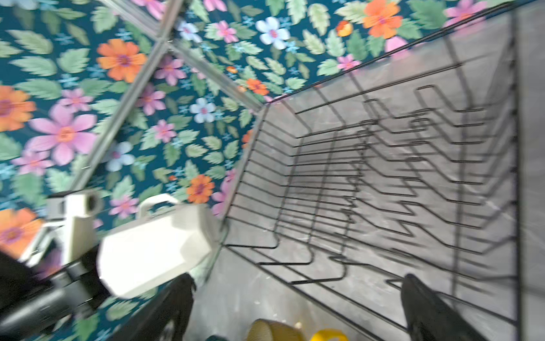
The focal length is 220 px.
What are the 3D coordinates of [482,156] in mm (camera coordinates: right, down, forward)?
(272, -16, 257)

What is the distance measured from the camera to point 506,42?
280 mm

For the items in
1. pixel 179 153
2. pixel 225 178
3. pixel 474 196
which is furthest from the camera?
pixel 225 178

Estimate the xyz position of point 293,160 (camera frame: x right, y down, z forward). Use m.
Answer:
(0.061, -0.026, 0.575)

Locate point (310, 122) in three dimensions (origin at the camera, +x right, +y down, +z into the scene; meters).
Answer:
(0.108, -0.123, 0.586)

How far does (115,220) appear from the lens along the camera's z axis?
28.33 inches

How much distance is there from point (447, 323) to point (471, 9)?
0.489 metres

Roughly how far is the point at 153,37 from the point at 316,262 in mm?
809

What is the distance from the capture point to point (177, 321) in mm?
91

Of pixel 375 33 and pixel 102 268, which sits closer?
pixel 102 268

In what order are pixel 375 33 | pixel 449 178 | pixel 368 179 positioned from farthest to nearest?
pixel 375 33
pixel 368 179
pixel 449 178

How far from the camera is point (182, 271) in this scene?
0.885 feet

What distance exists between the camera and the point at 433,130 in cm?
31.7

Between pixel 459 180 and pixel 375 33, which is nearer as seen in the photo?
pixel 459 180

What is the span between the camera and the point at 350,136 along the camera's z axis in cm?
45.0

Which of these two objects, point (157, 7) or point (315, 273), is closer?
point (315, 273)

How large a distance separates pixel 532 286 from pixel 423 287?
23.6 cm

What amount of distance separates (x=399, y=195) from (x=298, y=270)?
23.0 cm

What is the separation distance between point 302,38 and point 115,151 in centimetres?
63.2

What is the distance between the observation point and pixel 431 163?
30.2 cm

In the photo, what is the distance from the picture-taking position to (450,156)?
0.286 meters

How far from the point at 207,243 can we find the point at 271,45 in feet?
1.739

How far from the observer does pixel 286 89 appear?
755mm
